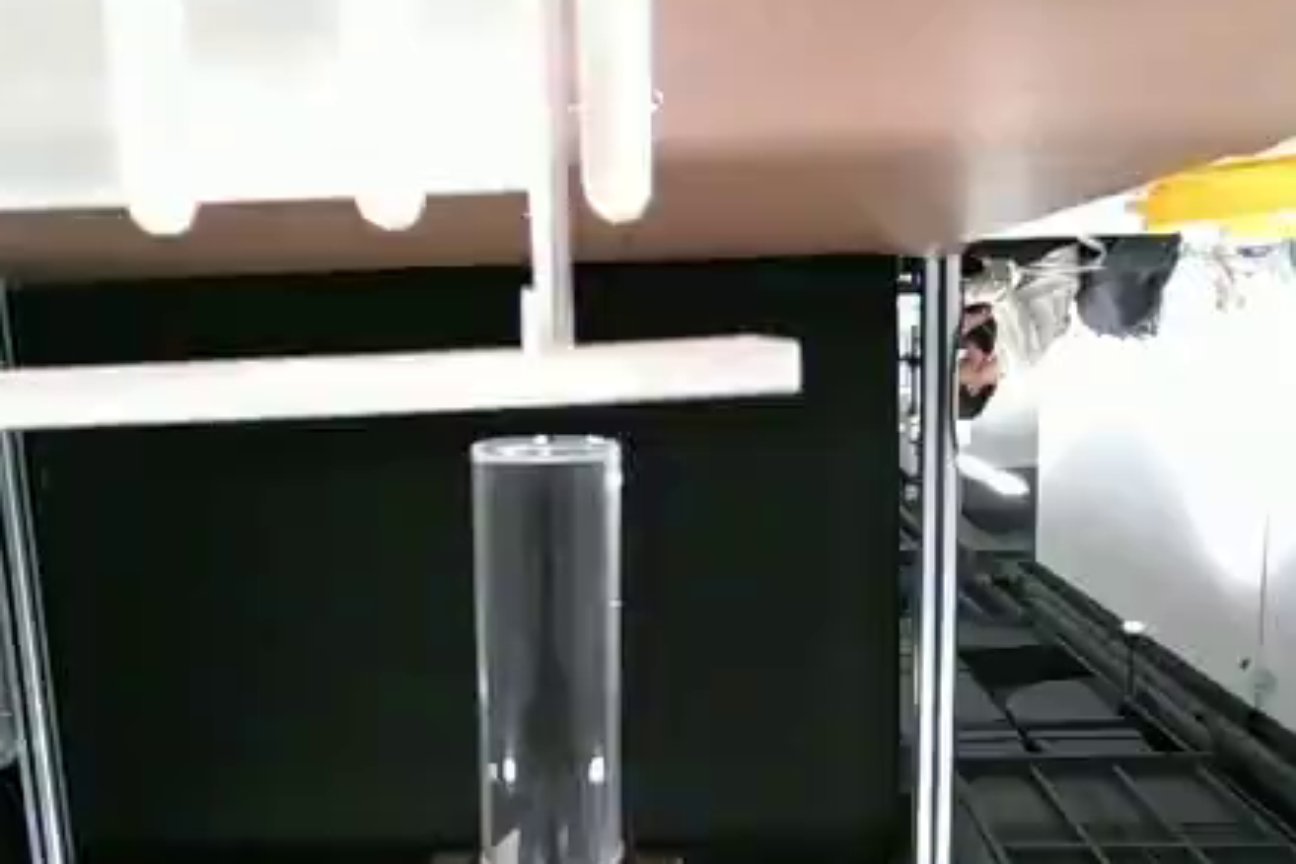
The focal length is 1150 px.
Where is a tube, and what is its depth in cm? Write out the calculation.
Location: (545, 495)
Edge pixels: (483, 837), (619, 837)
Size in pixels = 619 - 483 = 136 px
Physical size ~ 1.7 cm
Distance = focal length * physical size / size in pixels = 1150 * 1.7 / 136 = 14.4 cm
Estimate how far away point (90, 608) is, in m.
1.450
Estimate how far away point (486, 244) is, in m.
1.050
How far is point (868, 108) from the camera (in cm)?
46.5
